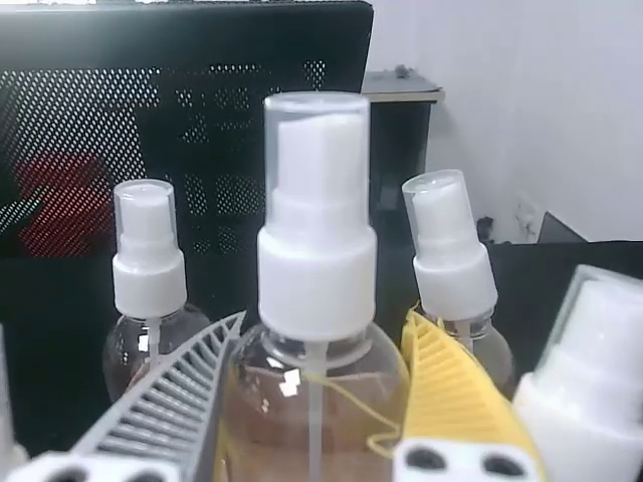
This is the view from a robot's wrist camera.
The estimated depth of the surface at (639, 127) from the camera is 1.09 m.
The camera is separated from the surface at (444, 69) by 1.72 m.
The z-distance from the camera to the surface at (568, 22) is 1.34 m.
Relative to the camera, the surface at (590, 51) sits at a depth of 1.26 m.
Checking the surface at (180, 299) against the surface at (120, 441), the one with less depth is the surface at (120, 441).
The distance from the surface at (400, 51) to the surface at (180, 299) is 1.81 m.
